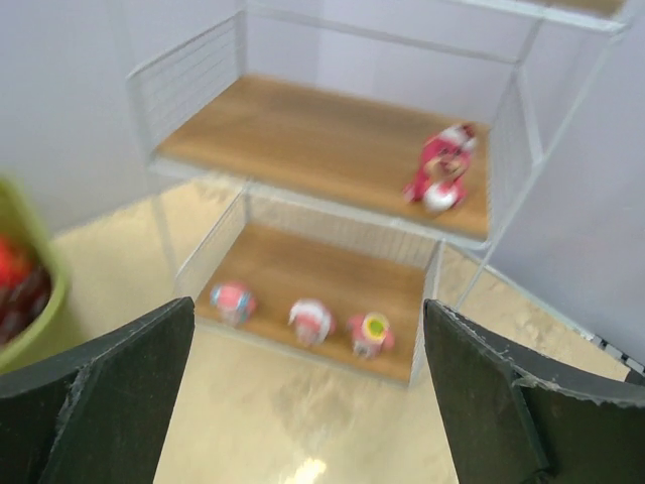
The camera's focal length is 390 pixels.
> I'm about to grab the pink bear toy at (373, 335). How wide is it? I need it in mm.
~47 millimeters.
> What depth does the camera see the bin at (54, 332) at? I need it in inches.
~12.6 inches.
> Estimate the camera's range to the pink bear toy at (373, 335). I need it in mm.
~446 millimeters.
